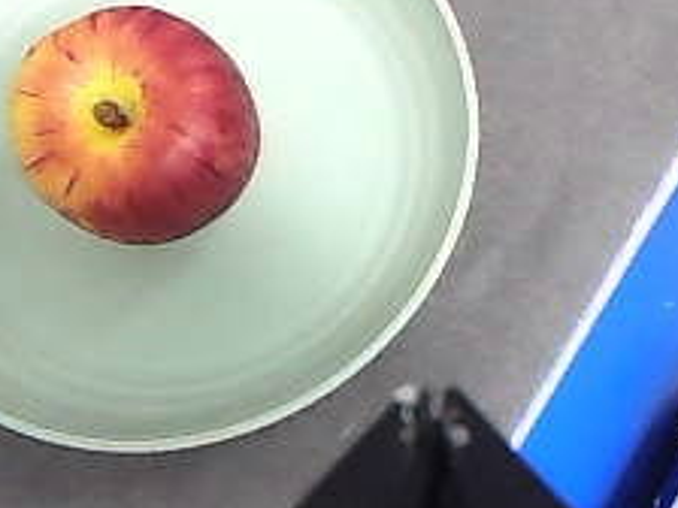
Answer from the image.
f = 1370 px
Stitching this image onto the right end of a panorama, would the green plate @ (83,340) sit nearer the stitch line than the far edge?
A: no
B: yes
Answer:
B
Which edge of the photo, left or right, is the apple nearer to?
A: left
B: right
Answer:
A
Should the robot plan a narrower path for the green plate @ (83,340) than for the apple?
A: yes
B: no
Answer:
B
If one were laid flat on top of the other, which could completely hide the other from above, the apple or the green plate @ (83,340)?
A: the green plate
B: the apple
Answer:
A
Pushing the apple from its left side in the image, would it travel toward the middle or the edge of the photo?
A: the middle
B: the edge
Answer:
A
